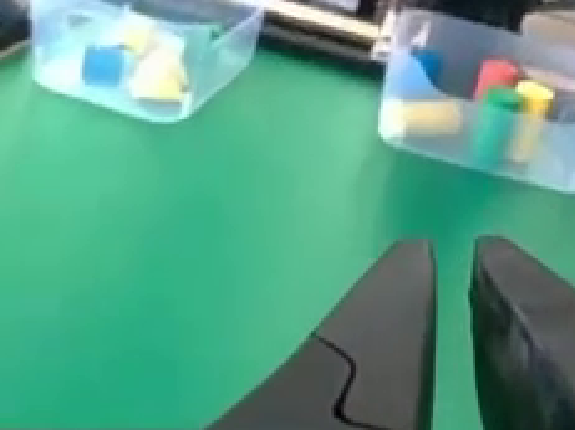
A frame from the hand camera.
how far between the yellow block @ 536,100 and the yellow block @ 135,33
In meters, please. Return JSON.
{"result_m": 0.310}

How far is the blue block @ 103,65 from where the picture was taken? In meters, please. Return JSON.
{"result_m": 0.597}

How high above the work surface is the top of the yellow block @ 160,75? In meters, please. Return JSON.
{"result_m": 0.050}

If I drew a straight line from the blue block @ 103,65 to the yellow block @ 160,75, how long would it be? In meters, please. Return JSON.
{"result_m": 0.044}

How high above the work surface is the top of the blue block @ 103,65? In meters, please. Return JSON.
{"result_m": 0.040}

